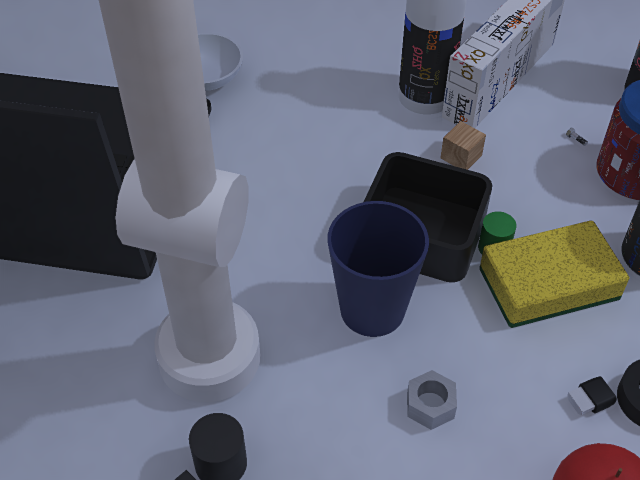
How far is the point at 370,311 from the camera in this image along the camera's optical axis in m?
0.776

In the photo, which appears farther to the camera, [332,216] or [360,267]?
[332,216]

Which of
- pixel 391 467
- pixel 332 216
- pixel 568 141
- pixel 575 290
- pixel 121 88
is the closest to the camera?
pixel 121 88

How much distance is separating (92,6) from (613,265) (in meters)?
0.673

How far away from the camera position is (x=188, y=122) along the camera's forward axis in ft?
1.820

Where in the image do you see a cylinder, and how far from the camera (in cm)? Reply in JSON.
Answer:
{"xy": [218, 447], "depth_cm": 70.1}

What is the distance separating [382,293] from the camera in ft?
2.457

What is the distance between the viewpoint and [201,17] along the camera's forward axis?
3.596ft

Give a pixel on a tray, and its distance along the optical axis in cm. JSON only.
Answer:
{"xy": [437, 207], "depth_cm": 90.6}

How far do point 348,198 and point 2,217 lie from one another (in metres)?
0.323

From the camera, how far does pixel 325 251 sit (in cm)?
87.5

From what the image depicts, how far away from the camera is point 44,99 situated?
98.9cm

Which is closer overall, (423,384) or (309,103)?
(423,384)

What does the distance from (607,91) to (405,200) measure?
0.281 m

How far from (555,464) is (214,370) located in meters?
0.282

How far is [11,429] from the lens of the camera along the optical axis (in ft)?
2.490

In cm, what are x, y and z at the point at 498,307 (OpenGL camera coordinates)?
(16.0, -6.1, -83.5)

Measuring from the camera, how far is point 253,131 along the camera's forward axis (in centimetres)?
97.6

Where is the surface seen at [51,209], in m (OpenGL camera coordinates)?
(-0.224, 0.025, -0.777)
